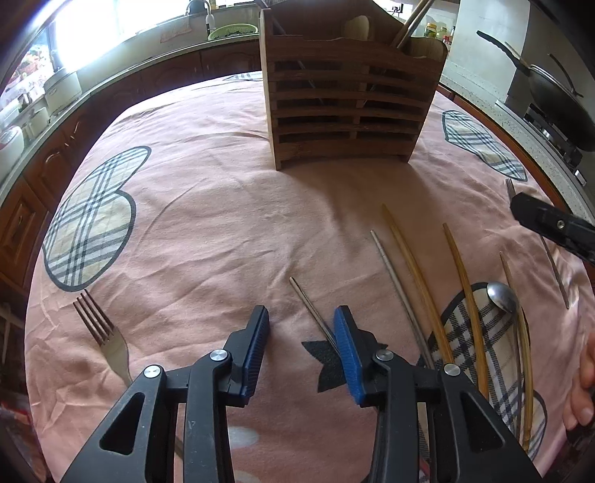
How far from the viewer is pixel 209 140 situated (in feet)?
0.800

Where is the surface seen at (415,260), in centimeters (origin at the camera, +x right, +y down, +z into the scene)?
(9.1, 0.5, 16.6)

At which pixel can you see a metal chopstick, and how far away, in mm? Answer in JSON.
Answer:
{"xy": [310, 308], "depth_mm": 146}

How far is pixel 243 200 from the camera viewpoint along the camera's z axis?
0.627ft

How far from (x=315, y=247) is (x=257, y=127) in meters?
0.192

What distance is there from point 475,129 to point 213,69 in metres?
1.383

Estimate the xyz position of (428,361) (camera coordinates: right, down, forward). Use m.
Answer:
(0.088, 0.073, 0.128)

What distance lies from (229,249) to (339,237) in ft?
0.274

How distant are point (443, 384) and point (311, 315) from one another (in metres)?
0.094

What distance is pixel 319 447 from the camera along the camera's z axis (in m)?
0.101

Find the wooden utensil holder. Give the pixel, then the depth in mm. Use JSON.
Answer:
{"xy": [345, 111], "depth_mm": 173}

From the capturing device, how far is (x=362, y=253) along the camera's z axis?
0.552ft

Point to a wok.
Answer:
[558,100]

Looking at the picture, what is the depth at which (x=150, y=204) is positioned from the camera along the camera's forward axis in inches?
7.41

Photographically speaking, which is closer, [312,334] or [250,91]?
[312,334]

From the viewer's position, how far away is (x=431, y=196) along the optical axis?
0.206 meters

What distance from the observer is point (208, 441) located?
1.61 inches

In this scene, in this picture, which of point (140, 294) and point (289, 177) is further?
point (289, 177)

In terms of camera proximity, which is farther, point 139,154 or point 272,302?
point 139,154

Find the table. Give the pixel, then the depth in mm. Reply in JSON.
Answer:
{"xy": [185, 207], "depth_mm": 186}

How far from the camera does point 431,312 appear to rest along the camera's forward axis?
144mm
